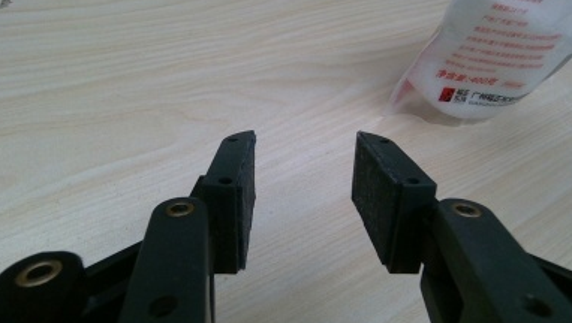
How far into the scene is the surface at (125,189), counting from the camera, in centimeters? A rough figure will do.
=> 15 cm
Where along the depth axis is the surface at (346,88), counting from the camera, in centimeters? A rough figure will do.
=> 22 cm
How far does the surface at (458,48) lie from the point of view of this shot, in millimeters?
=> 168 mm
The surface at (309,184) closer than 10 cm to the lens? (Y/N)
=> N
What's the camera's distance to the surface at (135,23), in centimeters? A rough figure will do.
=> 22 cm
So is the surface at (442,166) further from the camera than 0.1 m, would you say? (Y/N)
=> Y
